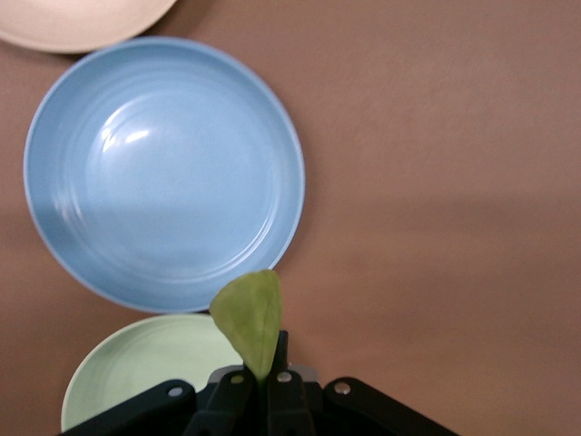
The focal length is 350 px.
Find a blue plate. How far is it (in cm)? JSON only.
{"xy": [164, 170], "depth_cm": 26.9}
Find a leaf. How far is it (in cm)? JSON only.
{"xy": [247, 306], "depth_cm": 13.5}
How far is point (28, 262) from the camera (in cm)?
27.8
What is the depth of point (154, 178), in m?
0.270
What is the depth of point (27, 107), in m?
0.257
